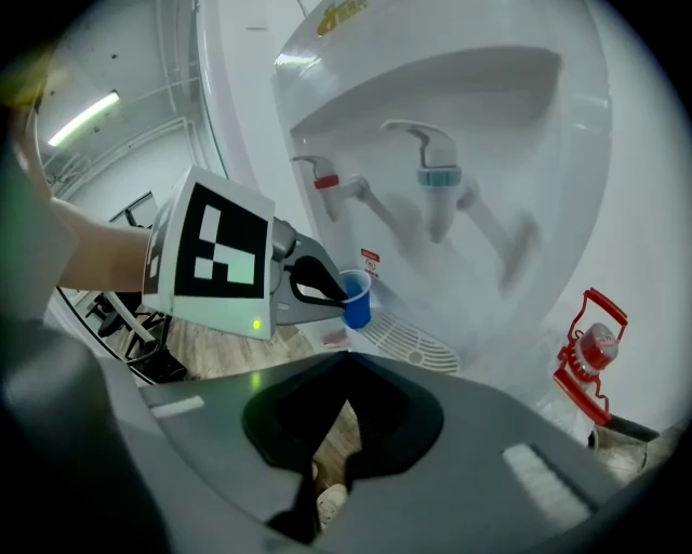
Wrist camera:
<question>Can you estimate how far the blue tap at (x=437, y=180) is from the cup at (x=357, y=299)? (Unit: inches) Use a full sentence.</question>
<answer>The distance of the cup at (x=357, y=299) from the blue tap at (x=437, y=180) is about 6.5 inches.</answer>
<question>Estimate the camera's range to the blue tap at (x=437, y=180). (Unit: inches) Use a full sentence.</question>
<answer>The range from the camera to the blue tap at (x=437, y=180) is 2.9 inches.</answer>
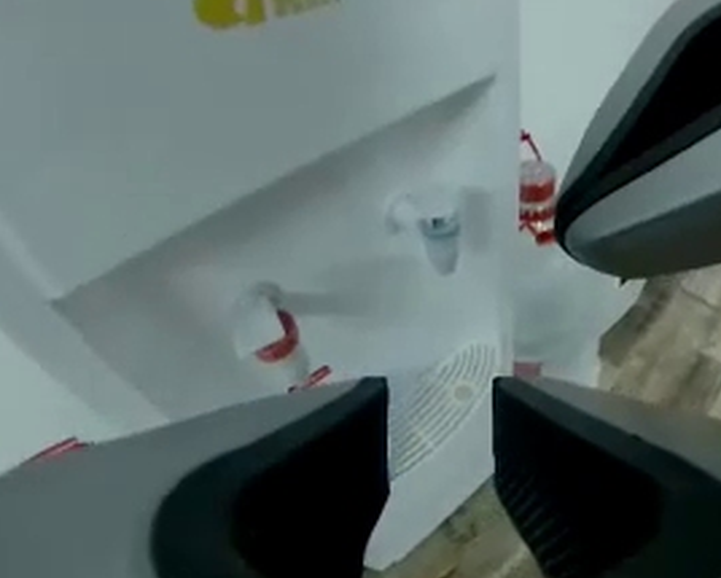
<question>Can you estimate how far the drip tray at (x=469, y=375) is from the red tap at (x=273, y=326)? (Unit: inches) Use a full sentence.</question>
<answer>The distance of the red tap at (x=273, y=326) from the drip tray at (x=469, y=375) is about 10.5 inches.</answer>
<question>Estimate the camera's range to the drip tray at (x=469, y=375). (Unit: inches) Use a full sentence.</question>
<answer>The range from the camera to the drip tray at (x=469, y=375) is 16.0 inches.</answer>
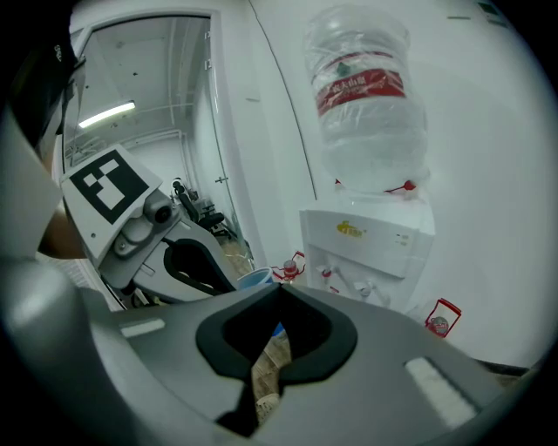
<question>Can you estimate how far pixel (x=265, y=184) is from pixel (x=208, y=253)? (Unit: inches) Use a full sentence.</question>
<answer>The distance of pixel (x=208, y=253) from pixel (x=265, y=184) is about 27.0 inches.</answer>
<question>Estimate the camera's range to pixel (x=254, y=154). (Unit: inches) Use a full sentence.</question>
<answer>The range from the camera to pixel (x=254, y=154) is 27.4 inches.</answer>
